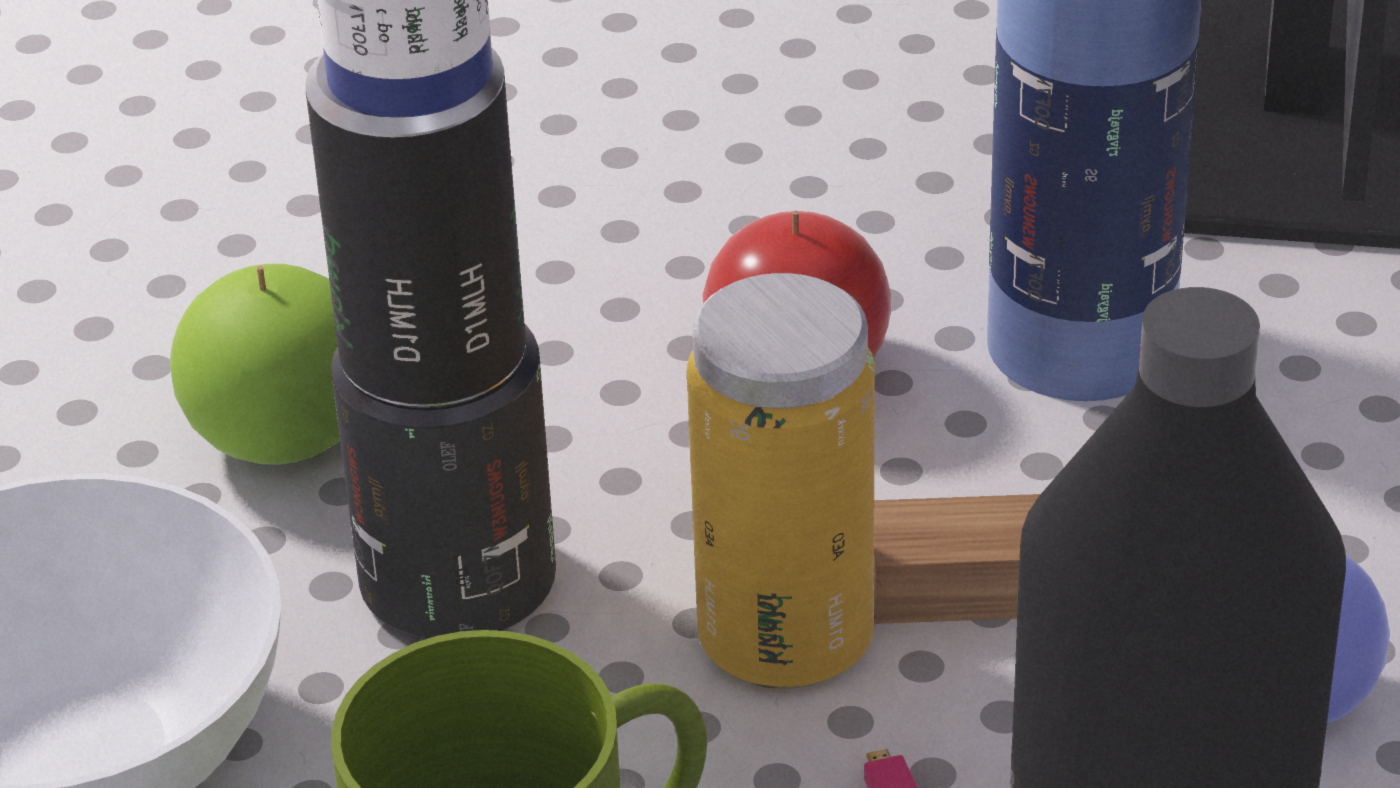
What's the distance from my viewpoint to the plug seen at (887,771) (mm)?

1155

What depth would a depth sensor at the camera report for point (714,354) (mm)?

1117

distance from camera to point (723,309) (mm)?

1136

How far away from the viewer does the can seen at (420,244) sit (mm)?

1107

